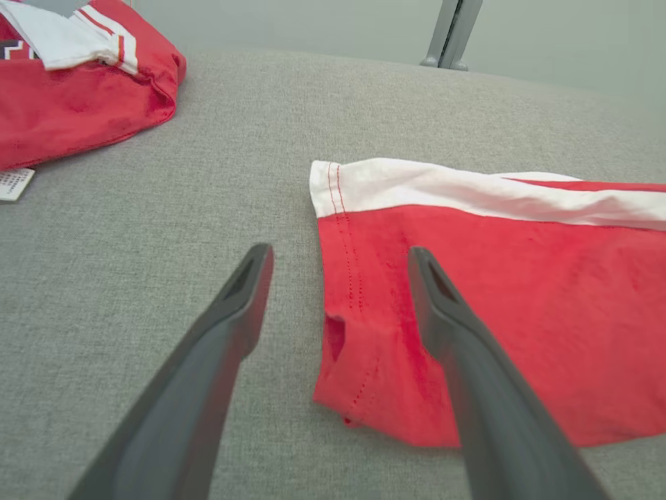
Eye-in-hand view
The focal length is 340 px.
the cushion at x=24, y=278 depth (cm)	17
the point at x=619, y=30 depth (cm)	66
the point at x=531, y=348 depth (cm)	15
the point at x=354, y=378 depth (cm)	14
the point at x=157, y=32 depth (cm)	29
the point at x=442, y=153 depth (cm)	26
dist the cushion at x=24, y=278 to the point at x=619, y=30 (cm)	102
camera depth of the point at x=29, y=92 (cm)	21
